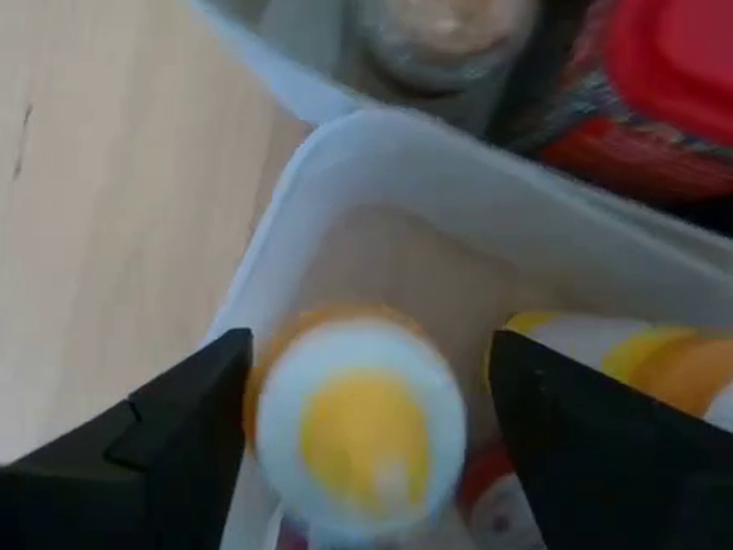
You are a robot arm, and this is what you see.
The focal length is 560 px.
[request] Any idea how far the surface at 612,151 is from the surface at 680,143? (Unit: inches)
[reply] ~0.6 in
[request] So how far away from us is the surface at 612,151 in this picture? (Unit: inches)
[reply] ~4.4 in
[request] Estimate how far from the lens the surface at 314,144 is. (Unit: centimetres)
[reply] ~10.1 cm
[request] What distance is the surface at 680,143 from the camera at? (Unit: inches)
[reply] ~3.9 in
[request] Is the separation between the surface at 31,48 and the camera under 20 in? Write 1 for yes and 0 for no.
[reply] 1
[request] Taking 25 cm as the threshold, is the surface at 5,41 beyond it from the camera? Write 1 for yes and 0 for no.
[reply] 0
